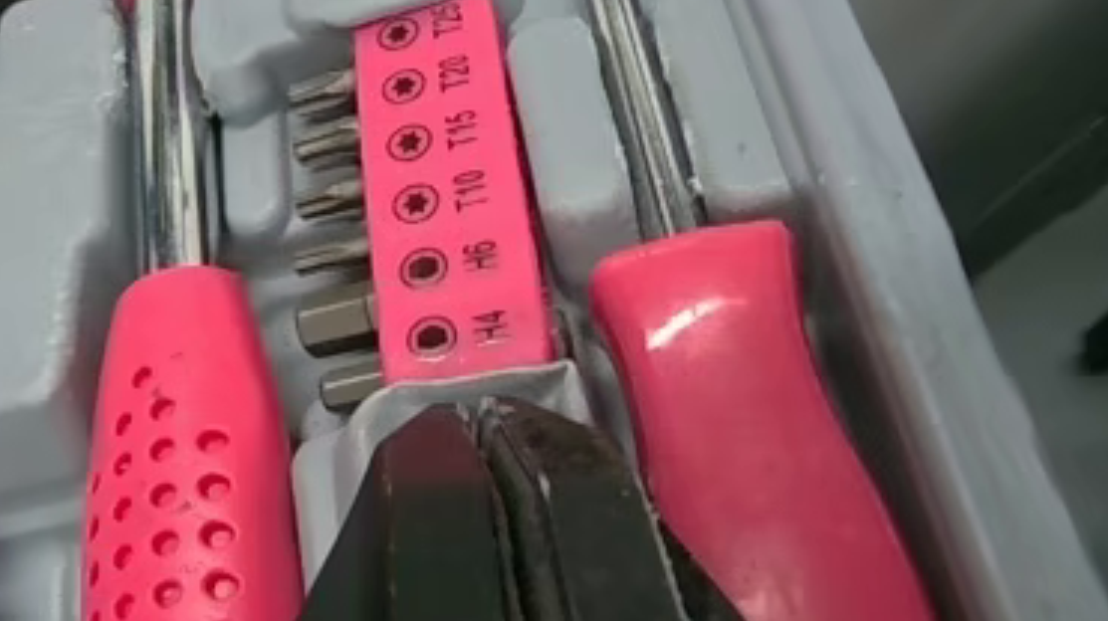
est. distance the pink screwdriver at (792, 509) to the hammer at (165, 509): 0.05 m
viewer distance to the bit holder at (434, 180): 0.12 m
